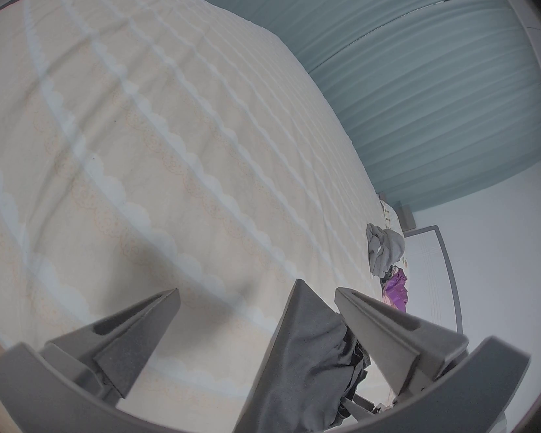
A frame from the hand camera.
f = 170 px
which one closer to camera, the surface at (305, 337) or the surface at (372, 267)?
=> The surface at (305, 337)
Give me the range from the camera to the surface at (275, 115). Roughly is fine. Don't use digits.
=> Thirty-one centimetres
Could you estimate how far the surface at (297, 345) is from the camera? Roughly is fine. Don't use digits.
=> Eighteen centimetres
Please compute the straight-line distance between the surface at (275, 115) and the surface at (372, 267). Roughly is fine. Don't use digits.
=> Fifty-four centimetres
